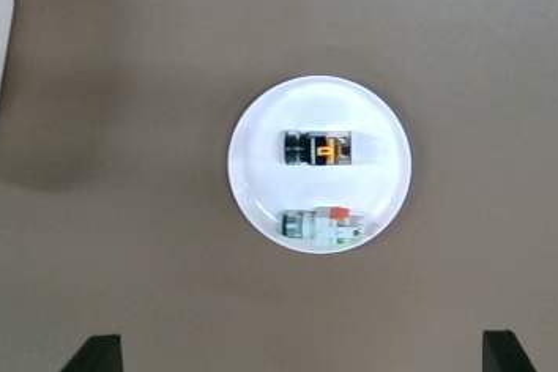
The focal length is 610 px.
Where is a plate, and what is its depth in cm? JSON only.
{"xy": [270, 186], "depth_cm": 63.3}
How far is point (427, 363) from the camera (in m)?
0.667
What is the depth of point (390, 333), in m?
0.663
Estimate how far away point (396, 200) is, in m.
0.626
